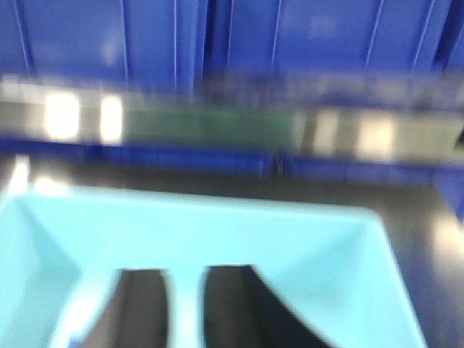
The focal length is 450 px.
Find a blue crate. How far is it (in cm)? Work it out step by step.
Location: (282, 18)
Opposite edges: (214, 20), (444, 20)
Size in the image = 444 − 214 = 230 px
Actual size ≈ 30.7 cm
Distance from the camera = focal length × actual size / size in the image = 450 × 30.7 / 230 = 60.1 cm
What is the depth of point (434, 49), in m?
0.635
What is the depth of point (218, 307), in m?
0.089
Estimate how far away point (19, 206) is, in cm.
40.1
